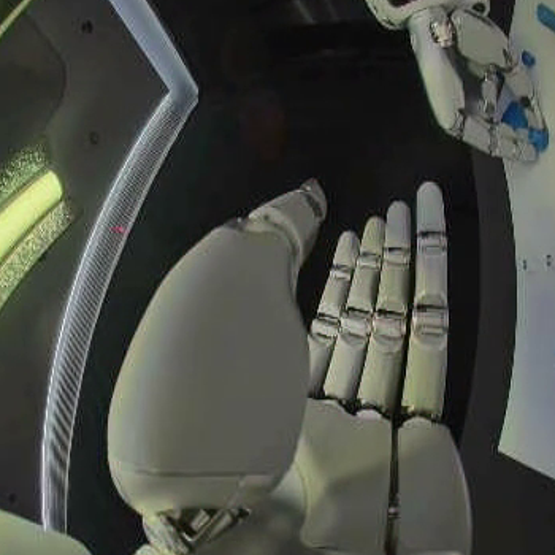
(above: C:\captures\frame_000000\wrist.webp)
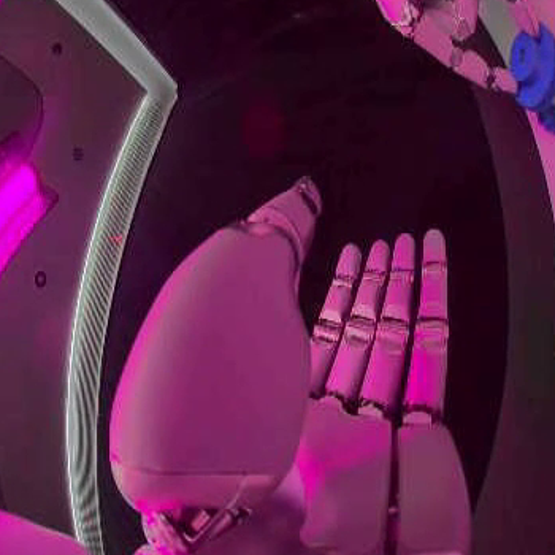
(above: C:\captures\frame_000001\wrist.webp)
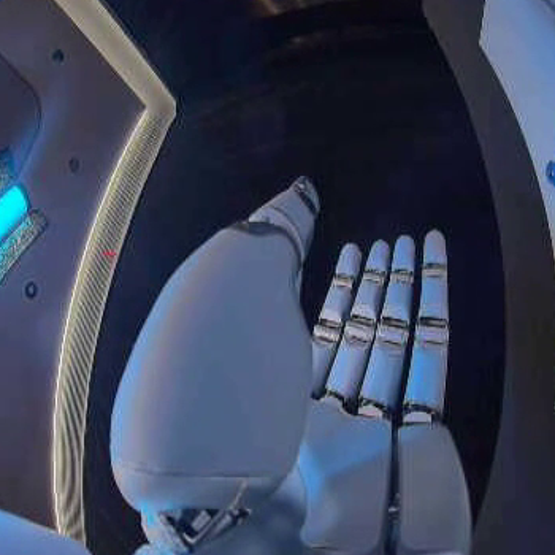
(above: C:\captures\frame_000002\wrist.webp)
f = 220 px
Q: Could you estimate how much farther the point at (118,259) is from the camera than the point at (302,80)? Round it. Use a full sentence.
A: The depth of the point at (118,259) exceeds that of the point at (302,80) by 31 cm.
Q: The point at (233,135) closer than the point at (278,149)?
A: No
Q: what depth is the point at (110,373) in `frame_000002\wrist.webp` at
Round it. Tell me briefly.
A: The point at (110,373) in `frame_000002\wrist.webp` sits 95 cm from the camera.
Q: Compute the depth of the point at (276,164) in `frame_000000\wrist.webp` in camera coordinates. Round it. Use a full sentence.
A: Along the camera's viewing axis, the point at (276,164) in `frame_000000\wrist.webp` is 89 cm out.
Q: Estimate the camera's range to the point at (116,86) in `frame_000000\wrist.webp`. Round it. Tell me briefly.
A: The depth of the point at (116,86) in `frame_000000\wrist.webp` is 92 cm.
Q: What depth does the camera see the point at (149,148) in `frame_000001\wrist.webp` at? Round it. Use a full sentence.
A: Looking through the camera, the point at (149,148) in `frame_000001\wrist.webp` is about 126 cm away.
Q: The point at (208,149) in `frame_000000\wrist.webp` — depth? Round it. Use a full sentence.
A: Relative to the camera, the point at (208,149) in `frame_000000\wrist.webp` sits at a depth of 113 cm.
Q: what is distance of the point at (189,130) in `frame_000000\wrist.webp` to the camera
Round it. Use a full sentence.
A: From where the picture was taken, the point at (189,130) in `frame_000000\wrist.webp` is about 131 cm away.
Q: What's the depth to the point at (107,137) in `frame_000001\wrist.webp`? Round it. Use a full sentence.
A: The range from the camera to the point at (107,137) in `frame_000001\wrist.webp` is 102 cm.
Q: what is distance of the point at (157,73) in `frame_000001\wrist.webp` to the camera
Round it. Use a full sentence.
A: In camera coordinates, the point at (157,73) in `frame_000001\wrist.webp` has a depth of 119 cm.
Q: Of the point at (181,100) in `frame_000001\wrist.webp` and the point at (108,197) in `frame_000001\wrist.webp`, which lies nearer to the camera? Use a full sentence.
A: Of the point at (181,100) in `frame_000001\wrist.webp` and the point at (108,197) in `frame_000001\wrist.webp`, the camera is closer to the point at (108,197) in `frame_000001\wrist.webp`.
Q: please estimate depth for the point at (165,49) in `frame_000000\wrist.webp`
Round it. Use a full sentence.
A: Along the camera's viewing axis, the point at (165,49) in `frame_000000\wrist.webp` is 103 cm out.
